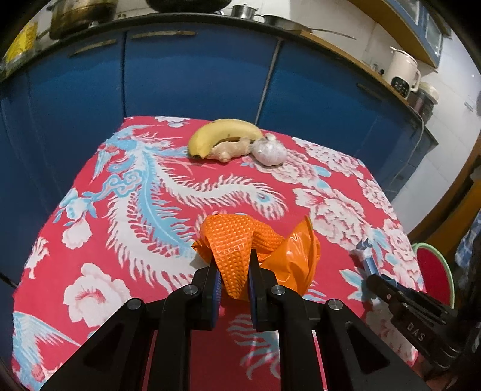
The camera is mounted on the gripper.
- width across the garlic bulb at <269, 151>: 50 millimeters
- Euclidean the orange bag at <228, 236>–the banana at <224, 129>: 217 millimeters
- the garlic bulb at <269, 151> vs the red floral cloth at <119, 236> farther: The garlic bulb
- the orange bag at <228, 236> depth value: 108 millimeters
